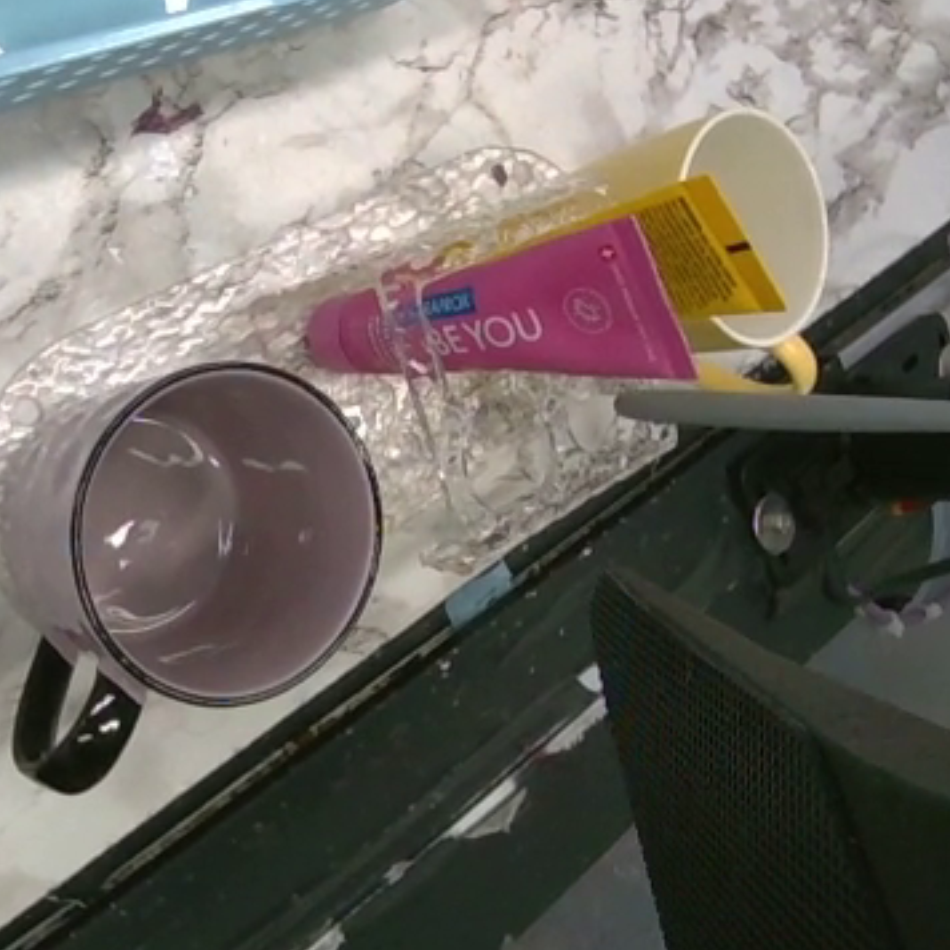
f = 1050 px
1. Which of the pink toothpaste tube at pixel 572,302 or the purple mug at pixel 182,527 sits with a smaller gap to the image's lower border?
the purple mug
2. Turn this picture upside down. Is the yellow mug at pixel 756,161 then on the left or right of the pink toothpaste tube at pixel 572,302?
left
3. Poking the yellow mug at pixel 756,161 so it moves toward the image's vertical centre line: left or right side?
right
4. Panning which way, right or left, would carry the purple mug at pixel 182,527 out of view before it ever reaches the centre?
right
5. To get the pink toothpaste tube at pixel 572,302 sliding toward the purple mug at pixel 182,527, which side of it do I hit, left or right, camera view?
right
